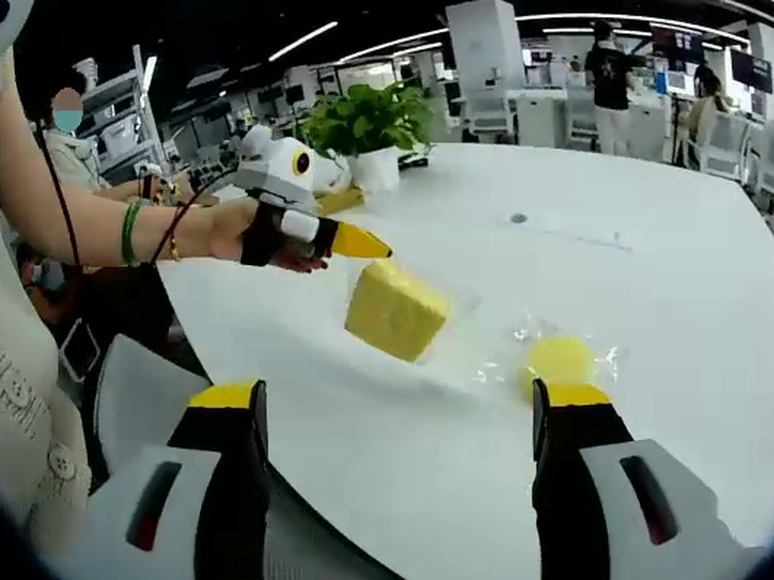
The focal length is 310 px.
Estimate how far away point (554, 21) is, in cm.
431.1
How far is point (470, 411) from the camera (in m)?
0.285
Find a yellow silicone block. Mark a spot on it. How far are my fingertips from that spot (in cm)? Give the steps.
Where the fingertips would meet: pixel (424, 373), depth ≈ 12.8 cm
Yellow silicone block: pixel (398, 315), depth ≈ 26.4 cm
Forward = object depth - fingertip depth = 26.4 - 12.8 = 13.6 cm
Right of the fingertips ≈ -1.2 cm
Down from the fingertips ≈ 0.3 cm
Distance = √(forward² + right² + down²) = √(13.6² + (-1.2)² + 0.3²) = 13.7 cm
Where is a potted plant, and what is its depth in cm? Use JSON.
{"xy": [362, 126], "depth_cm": 73.0}
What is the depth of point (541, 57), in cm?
479.5
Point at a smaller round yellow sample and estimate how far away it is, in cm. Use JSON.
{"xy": [560, 359], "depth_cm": 26.9}
